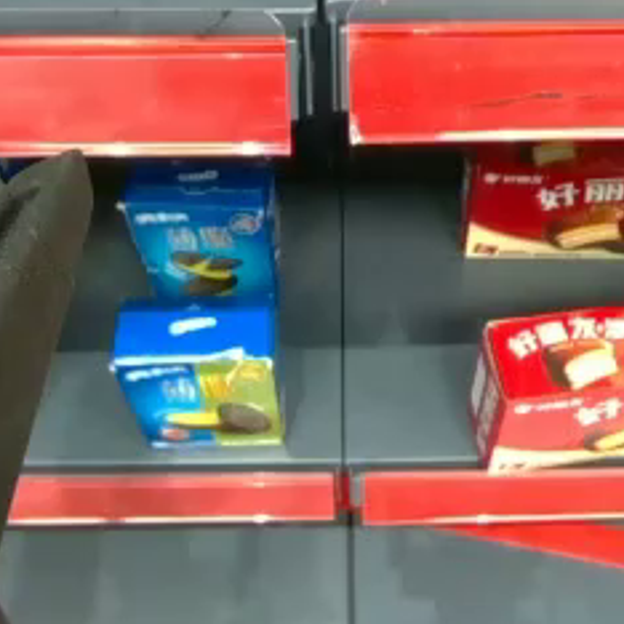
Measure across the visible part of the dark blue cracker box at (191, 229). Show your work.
Actual size ≈ 9.9 cm
Endpoints: (132, 229), (276, 229)
Apparent size = 276 - 132 = 144 px
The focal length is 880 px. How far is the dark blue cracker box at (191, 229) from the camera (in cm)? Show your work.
Distance from the camera = focal length · actual size / apparent size = 880 · 9.9 / 144 = 60.5 cm
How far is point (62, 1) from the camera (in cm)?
29.4
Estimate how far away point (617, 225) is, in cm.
69.0
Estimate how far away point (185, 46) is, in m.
0.291
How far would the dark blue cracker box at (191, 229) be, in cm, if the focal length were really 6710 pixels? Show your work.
Distance from the camera = focal length · actual size / apparent size = 6710 · 9.9 / 144 = 461.3 cm
